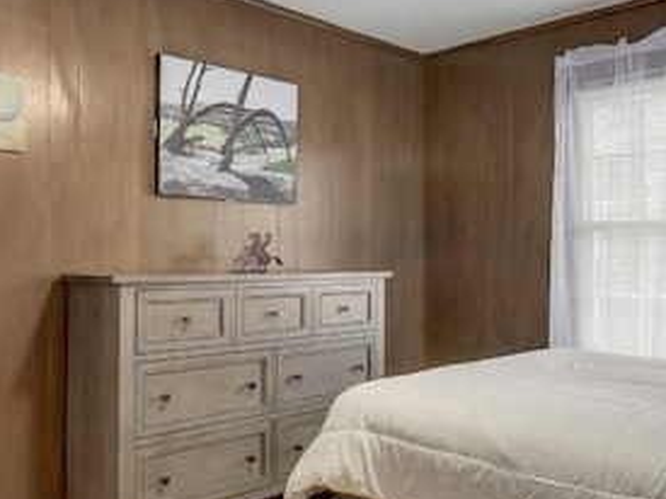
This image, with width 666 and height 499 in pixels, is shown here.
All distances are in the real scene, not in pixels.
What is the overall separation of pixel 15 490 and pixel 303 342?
1.29 m

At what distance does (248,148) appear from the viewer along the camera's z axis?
3395mm

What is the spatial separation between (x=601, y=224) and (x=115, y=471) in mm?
2719

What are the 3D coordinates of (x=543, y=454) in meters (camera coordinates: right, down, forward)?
(0.46, 0.46, 1.59)

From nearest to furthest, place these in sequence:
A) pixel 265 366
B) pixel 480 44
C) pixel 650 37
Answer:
pixel 265 366, pixel 650 37, pixel 480 44

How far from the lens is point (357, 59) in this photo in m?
4.08

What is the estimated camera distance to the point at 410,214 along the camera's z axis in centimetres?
443

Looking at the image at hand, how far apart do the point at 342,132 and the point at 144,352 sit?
6.67 feet

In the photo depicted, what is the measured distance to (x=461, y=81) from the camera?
14.3 feet

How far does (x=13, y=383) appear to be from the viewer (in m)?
2.50

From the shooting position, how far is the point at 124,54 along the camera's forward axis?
288 centimetres

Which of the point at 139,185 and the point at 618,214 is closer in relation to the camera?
the point at 139,185

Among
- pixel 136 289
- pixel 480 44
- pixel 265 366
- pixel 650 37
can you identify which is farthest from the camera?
pixel 480 44

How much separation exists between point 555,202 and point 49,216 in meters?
2.63

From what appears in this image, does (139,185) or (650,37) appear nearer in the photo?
(139,185)

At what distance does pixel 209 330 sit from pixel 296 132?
1.46 meters

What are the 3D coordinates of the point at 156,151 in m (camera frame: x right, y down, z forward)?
(-0.81, -0.45, 2.99)

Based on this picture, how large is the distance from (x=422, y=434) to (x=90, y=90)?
195 cm

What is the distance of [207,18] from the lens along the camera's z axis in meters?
3.22

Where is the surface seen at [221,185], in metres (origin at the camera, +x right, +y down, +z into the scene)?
(-0.56, -0.32, 3.28)

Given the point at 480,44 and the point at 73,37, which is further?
the point at 480,44

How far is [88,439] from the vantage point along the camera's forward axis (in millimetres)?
2519

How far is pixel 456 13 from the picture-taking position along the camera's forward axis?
3.73 metres
